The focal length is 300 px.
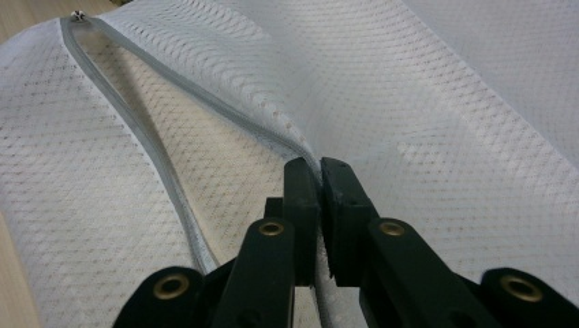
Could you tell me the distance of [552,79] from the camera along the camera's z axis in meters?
0.224

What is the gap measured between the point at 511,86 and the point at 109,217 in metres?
0.288

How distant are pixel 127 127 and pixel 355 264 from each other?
166 mm

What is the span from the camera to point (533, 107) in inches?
8.41

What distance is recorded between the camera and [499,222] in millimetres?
183

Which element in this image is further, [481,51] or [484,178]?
[481,51]

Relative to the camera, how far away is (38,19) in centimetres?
23.1

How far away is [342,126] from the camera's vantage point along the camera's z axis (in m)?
0.201

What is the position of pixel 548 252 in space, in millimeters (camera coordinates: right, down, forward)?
(153, 52, 174)

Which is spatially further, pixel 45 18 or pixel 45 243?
pixel 45 18

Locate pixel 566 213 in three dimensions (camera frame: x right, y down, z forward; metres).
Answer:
(0.168, 0.030, 0.178)

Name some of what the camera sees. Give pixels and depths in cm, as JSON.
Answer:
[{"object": "grey zipper tape", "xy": [164, 170], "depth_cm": 17.8}]

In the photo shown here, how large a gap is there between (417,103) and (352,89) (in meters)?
0.046

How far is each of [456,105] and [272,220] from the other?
0.611 ft

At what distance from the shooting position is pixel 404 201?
0.609ft

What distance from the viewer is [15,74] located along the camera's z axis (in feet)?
0.580

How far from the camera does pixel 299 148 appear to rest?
0.126 metres
